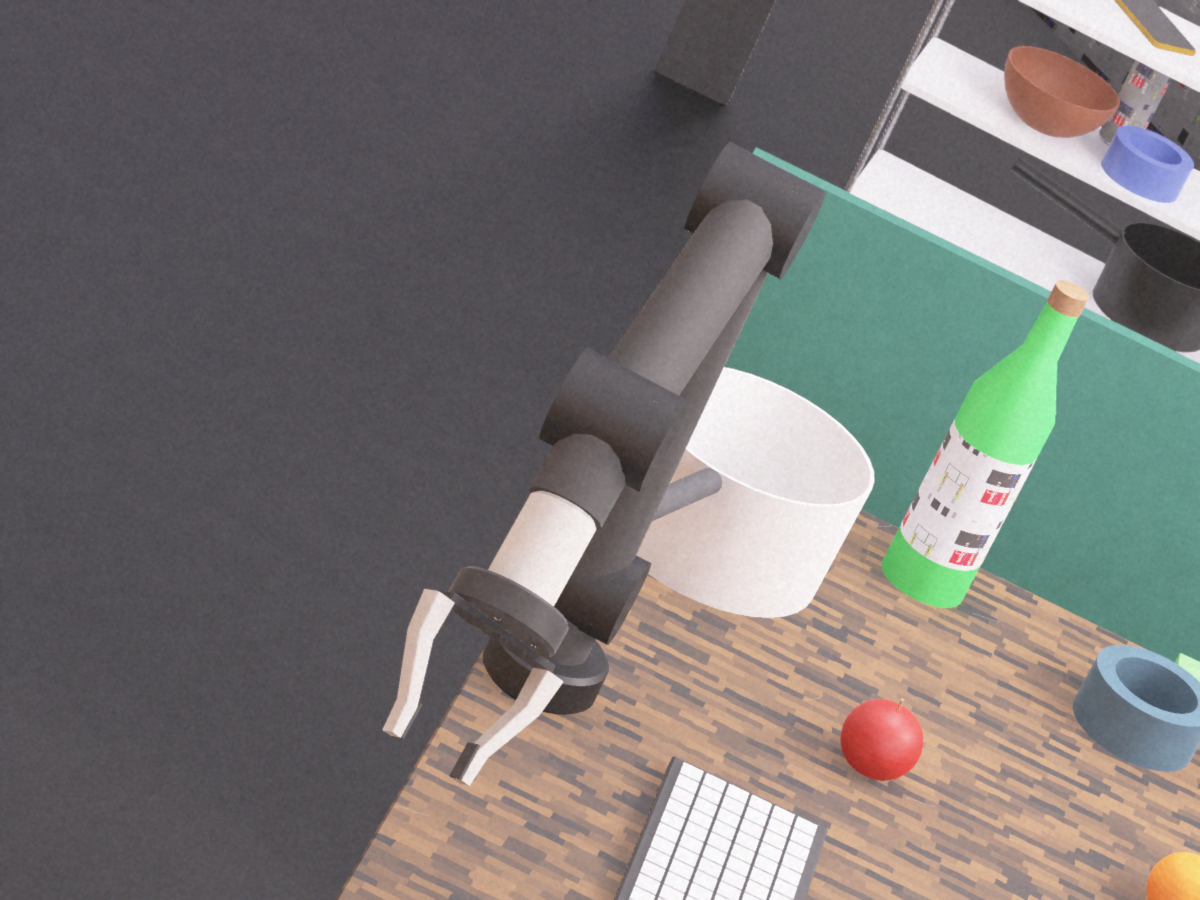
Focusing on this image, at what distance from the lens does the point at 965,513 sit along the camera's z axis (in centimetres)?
358.1

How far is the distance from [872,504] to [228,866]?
32.45 inches

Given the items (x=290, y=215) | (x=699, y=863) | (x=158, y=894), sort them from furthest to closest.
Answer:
(x=290, y=215) > (x=158, y=894) > (x=699, y=863)

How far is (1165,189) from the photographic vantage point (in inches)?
217.20

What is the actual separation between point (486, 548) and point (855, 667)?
5.822ft

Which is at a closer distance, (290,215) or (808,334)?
(808,334)

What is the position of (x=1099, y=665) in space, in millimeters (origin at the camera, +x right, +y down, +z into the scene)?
(415, 179, 3546)

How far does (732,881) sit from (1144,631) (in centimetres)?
109.1

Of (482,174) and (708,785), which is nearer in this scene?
(708,785)

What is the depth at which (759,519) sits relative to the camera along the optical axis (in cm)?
343.1

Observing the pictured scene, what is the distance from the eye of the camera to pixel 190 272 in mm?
5524

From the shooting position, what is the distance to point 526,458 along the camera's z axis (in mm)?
5457

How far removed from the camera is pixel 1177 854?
3.324 metres

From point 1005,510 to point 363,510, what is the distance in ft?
5.600

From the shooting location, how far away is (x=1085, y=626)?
3705 mm

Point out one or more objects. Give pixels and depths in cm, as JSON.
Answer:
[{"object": "bottle", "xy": [983, 462], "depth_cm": 355.9}]

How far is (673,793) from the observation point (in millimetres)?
3175

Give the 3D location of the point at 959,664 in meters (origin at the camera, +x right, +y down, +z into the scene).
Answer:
(0.299, 0.179, 3.557)
